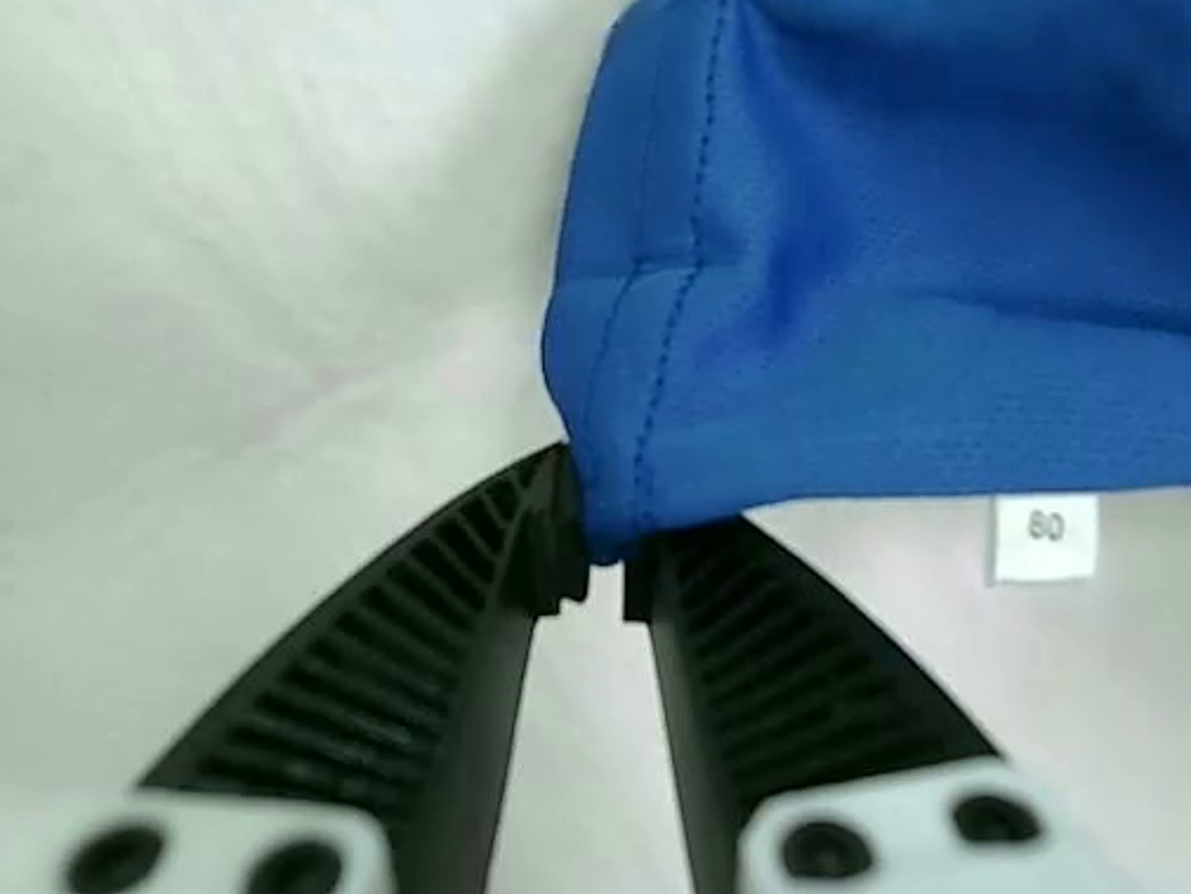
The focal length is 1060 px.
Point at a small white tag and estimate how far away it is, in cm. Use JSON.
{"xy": [1045, 536], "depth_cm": 17.5}
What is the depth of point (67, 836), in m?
0.071
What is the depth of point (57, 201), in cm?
16.6
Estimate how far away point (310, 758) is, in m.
0.083
